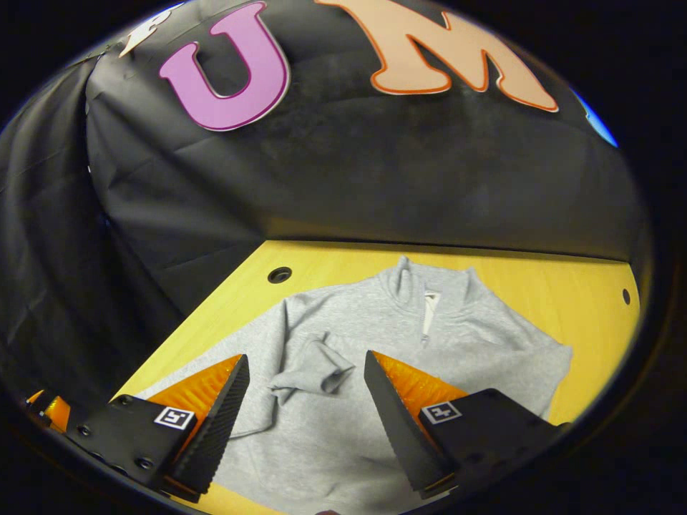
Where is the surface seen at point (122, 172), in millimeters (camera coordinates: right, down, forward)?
(-569, -273, 351)

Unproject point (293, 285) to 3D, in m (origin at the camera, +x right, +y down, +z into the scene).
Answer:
(-0.097, 0.061, 0.440)

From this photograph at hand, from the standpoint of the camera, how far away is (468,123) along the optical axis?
25.8cm

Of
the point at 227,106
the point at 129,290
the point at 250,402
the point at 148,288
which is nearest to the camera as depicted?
the point at 250,402

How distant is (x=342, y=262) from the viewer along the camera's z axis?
0.479m

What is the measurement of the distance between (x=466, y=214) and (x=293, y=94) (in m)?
0.371

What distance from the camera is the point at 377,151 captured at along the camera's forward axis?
33.6 centimetres

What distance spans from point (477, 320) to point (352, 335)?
0.182 meters

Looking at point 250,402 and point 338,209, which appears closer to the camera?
point 250,402

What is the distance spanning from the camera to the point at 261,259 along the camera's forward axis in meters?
0.540

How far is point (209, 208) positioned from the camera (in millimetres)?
477

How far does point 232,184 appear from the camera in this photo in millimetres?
430

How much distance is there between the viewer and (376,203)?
1.338 ft

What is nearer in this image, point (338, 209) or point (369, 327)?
point (369, 327)

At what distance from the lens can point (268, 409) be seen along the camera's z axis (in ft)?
0.658

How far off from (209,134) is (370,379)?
509mm

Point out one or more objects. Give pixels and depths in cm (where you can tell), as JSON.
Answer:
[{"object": "black cloth wall", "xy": [348, 179], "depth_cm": 38.5}, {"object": "light grey fleece zip-neck sweatshirt", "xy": [391, 336], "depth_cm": 29.8}, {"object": "yellow wooden tabletop", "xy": [563, 286]}]

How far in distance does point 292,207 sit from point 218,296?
269mm
